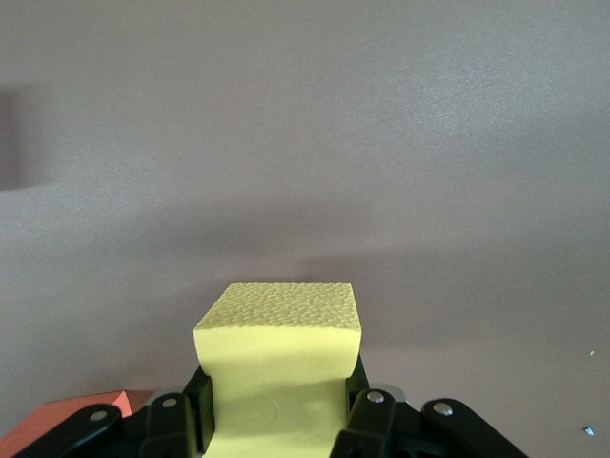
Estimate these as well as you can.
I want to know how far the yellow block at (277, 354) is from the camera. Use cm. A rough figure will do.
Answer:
It's about 12 centimeters away.
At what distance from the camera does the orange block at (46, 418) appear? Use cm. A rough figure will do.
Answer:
Estimated at 24 centimeters.
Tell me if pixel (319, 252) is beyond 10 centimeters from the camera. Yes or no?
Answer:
yes
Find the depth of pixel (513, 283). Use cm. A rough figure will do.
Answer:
It's roughly 23 centimeters from the lens.
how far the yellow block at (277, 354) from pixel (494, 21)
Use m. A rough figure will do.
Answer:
About 0.22 meters, straight-line.
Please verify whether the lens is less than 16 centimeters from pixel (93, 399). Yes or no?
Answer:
no
